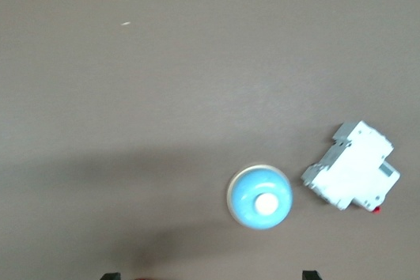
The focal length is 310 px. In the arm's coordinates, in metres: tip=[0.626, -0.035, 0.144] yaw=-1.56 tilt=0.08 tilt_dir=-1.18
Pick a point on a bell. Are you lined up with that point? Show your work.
Bell: at (260, 198)
Where the gripper would land: (209, 212)
Error right in the picture ≈ 0.046 m
Error up in the picture ≈ 0.021 m
Picture right, in the arm's axes = (cos(yaw), sin(yaw)) = (cos(-1.56), sin(-1.56)) = (0.011, -1.000)
Picture up, in the arm's axes = (-sin(yaw), cos(yaw)) = (1.000, 0.011)
Move = error right × picture right + error up × picture up = 0.046 × (0.011, -1.000) + 0.021 × (1.000, 0.011) = (0.022, -0.046) m
Goal = tip + move = (0.626, -0.035) + (0.022, -0.046) = (0.648, -0.081) m
Distance to move = √(0.022² + (-0.046)²) = 0.051 m
Lined up (within 0.02 m)? 0.051 ≥ 0.02, so no
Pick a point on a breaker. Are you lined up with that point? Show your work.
Breaker: at (352, 177)
Where the gripper would land: (209, 212)
Error right in the picture ≈ 0.133 m
Error up in the picture ≈ 0.037 m
Picture right, in the arm's axes = (cos(yaw), sin(yaw)) = (cos(-1.56), sin(-1.56)) = (0.011, -1.000)
Picture up, in the arm's axes = (-sin(yaw), cos(yaw)) = (1.000, 0.011)
Move = error right × picture right + error up × picture up = 0.133 × (0.011, -1.000) + 0.037 × (1.000, 0.011) = (0.038, -0.133) m
Goal = tip + move = (0.626, -0.035) + (0.038, -0.133) = (0.664, -0.168) m
Distance to move = √(0.038² + (-0.133)²) = 0.138 m
Lined up (within 0.02 m)? 0.138 ≥ 0.02, so no
